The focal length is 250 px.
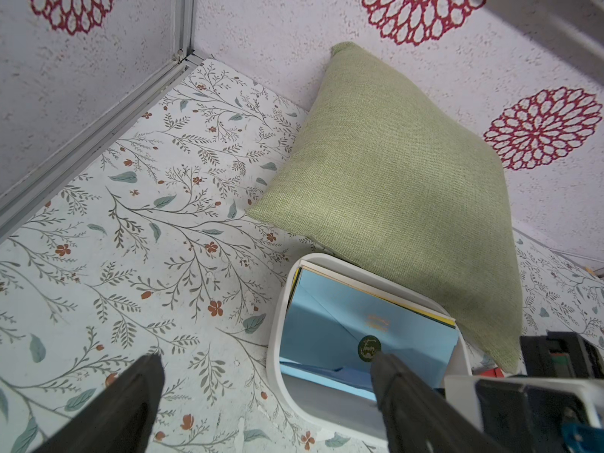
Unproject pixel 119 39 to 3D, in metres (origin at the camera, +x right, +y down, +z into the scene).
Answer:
(-0.295, -0.282, 0.375)

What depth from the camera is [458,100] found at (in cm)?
53.5

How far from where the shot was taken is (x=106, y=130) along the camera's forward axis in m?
0.364

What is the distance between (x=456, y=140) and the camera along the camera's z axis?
0.420 meters

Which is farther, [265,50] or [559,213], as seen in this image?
[559,213]

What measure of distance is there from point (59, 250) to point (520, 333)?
0.570 metres

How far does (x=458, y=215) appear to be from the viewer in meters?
0.345

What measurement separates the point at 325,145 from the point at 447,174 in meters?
0.168

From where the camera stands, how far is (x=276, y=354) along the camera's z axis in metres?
0.234

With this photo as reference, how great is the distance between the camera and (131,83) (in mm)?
442

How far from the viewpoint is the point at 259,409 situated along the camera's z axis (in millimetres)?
268

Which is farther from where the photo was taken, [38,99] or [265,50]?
[265,50]

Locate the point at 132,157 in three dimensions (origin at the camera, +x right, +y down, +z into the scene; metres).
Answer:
(-0.246, -0.093, 0.341)

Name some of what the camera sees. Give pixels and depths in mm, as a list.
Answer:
- light blue envelope (341, 325): 287 mm

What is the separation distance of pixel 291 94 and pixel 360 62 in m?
0.204

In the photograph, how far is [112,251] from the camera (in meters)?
0.274

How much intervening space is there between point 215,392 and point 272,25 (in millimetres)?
598

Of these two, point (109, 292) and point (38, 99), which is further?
point (38, 99)
